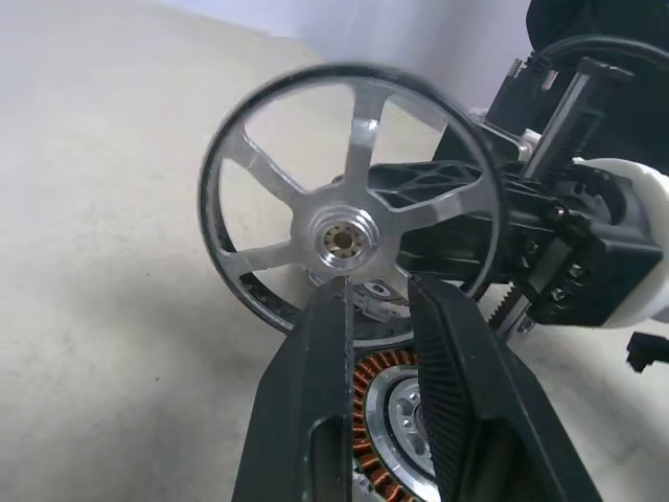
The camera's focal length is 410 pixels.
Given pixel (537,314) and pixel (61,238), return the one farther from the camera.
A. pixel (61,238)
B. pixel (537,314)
A.

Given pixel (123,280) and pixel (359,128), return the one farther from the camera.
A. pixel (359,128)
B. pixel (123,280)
B.

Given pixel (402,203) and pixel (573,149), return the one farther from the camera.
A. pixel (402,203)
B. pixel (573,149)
B.

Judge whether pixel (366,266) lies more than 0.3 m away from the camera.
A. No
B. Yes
A.

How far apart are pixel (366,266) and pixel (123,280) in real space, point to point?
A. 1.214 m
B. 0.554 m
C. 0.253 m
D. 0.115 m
D.

